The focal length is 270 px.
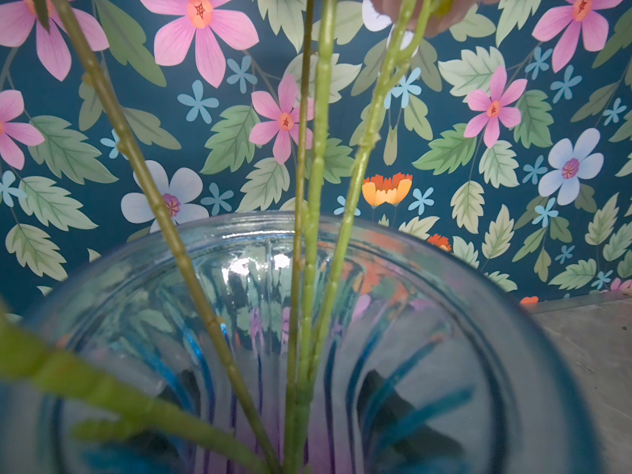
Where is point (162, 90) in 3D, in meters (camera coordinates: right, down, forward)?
(-0.142, -0.126, 0.226)

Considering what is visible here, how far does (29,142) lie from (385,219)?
1.223 feet

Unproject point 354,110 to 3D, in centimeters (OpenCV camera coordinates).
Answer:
(3.7, -12.4, 28.4)

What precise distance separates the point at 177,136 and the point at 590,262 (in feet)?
1.966

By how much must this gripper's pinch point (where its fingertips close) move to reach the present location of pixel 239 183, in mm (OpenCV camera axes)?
(-71, -106, 184)

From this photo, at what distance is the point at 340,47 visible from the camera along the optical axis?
259 millimetres

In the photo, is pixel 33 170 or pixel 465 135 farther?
pixel 465 135

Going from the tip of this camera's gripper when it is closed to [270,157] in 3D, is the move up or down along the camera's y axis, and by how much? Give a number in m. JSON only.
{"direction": "up", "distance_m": 0.131}

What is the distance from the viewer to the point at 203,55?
0.746 feet

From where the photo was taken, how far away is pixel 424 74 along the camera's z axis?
0.956ft

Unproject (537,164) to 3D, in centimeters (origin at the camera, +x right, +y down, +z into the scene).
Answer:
(27.1, -8.4, 37.1)

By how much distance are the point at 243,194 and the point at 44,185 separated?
19.2 centimetres

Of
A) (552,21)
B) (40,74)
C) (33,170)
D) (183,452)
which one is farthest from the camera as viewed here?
(552,21)

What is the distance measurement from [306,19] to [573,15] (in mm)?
279

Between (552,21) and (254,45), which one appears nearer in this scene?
(254,45)

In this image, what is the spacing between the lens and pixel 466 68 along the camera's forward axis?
0.990ft

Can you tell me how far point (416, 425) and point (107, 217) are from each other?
12.23 inches

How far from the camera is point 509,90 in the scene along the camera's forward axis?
0.324 meters

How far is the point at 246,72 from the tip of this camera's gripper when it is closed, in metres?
0.253

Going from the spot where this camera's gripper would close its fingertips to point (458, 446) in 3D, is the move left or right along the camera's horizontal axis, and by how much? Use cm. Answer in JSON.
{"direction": "right", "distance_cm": 4.3}

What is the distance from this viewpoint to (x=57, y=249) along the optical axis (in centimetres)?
24.5

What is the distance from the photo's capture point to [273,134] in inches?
10.62

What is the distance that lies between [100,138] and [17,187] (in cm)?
9.3

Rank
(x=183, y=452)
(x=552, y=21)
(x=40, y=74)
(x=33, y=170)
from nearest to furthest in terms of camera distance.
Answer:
(x=183, y=452)
(x=40, y=74)
(x=33, y=170)
(x=552, y=21)

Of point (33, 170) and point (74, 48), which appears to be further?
point (33, 170)

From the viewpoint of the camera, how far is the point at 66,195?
230 millimetres

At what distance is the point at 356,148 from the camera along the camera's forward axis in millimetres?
300
